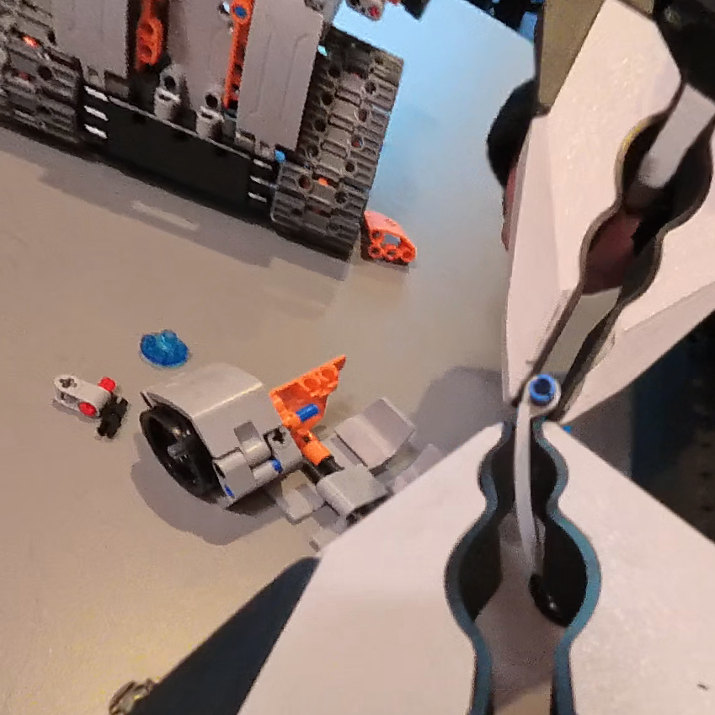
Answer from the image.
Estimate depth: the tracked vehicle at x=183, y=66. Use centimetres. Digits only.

33.5

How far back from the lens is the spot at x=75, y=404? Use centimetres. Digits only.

25.6

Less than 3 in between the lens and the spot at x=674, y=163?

no

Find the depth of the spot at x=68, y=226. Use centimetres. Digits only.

32.6

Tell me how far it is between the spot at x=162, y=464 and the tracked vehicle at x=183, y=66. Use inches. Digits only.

6.9

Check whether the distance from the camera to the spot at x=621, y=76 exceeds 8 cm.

yes

